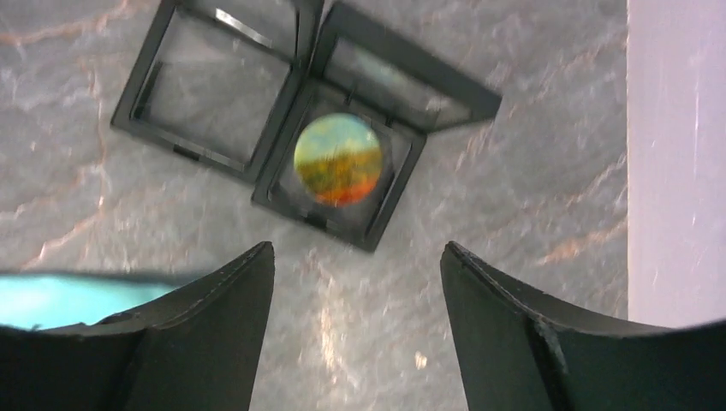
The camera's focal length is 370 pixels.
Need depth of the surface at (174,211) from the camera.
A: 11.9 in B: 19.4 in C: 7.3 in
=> C
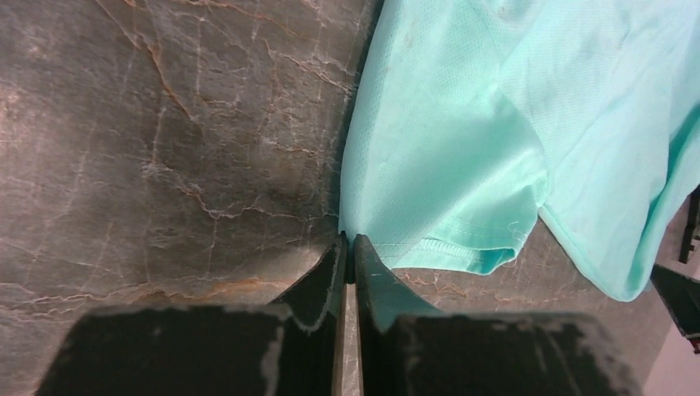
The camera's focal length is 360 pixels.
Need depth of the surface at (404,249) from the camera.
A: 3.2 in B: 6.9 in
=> B
